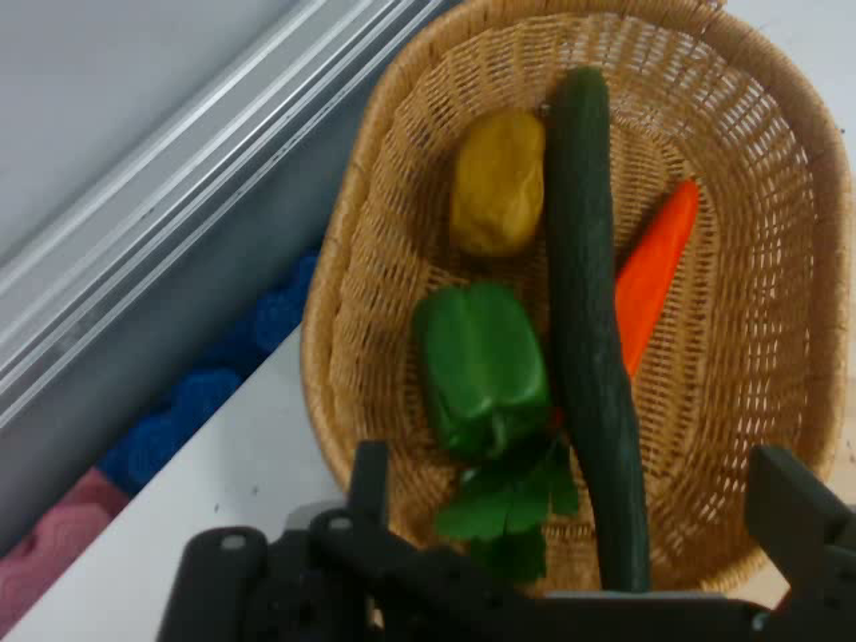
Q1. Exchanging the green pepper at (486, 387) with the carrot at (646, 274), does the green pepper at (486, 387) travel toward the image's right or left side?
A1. right

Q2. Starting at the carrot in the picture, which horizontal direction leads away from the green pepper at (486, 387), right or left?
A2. right

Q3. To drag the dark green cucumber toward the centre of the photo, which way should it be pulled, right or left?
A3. left

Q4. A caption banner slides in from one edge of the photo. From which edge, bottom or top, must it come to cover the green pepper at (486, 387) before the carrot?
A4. bottom

